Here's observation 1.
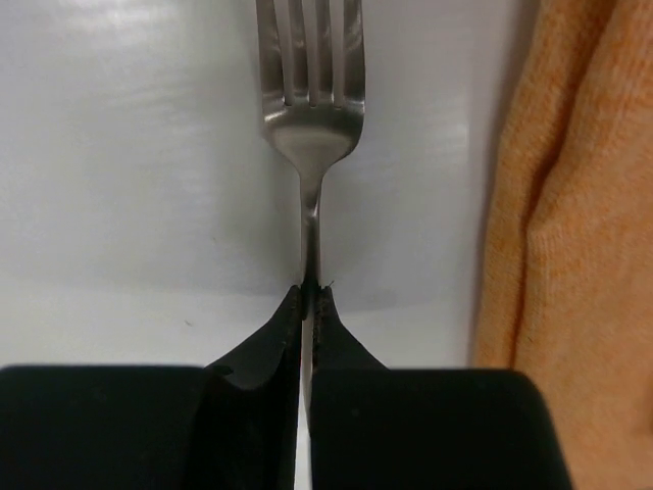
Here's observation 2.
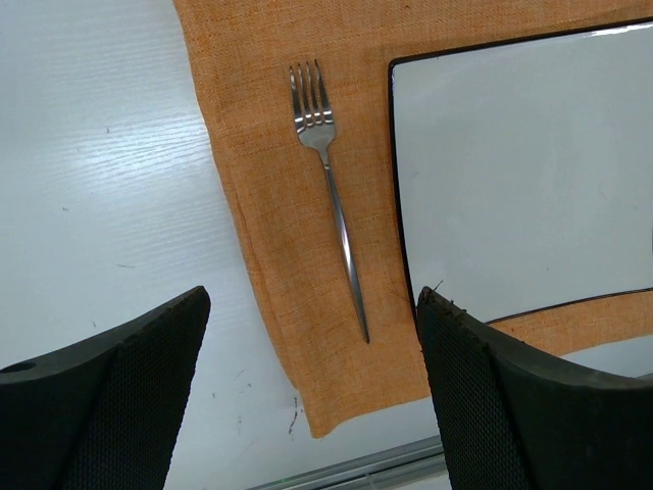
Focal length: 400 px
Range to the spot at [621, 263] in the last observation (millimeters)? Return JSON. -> {"value_mm": 345}
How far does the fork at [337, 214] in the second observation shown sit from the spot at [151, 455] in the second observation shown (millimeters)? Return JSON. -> {"value_mm": 213}
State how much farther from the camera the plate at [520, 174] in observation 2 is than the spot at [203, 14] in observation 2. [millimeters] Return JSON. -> {"value_mm": 69}
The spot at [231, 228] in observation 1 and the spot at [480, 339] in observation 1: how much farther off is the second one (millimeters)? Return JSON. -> {"value_mm": 42}
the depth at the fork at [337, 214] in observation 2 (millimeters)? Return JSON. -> {"value_mm": 294}
